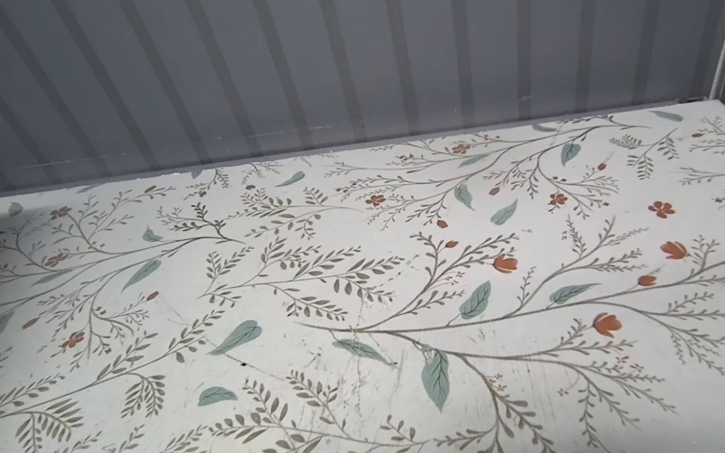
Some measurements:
Need the farther of the spot at pixel (x=696, y=145) and the spot at pixel (x=67, y=440) from the camera.
The more distant is the spot at pixel (x=696, y=145).
Depth reading at the spot at pixel (x=120, y=277) (cm)?
That's 37.4 centimetres.
If you measured from the camera, would the spot at pixel (x=80, y=210) or the spot at pixel (x=41, y=393) be closer?
The spot at pixel (x=41, y=393) is closest.
Compute the norm of the vector from the spot at pixel (x=510, y=42) to the spot at pixel (x=120, y=277). Give it in cm.
Roughly 36.3 centimetres.
For the log: distance between the spot at pixel (x=696, y=145) and the spot at pixel (x=557, y=115) (cm)?
Around 13.5 centimetres.
